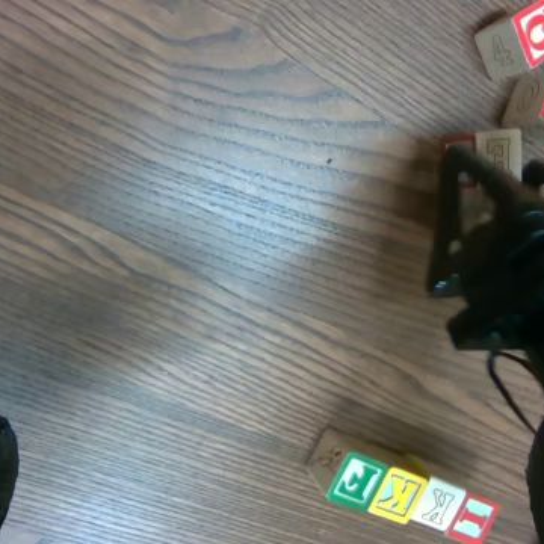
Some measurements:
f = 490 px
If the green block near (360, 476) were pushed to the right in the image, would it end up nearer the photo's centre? no
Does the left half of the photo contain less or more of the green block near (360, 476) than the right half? less
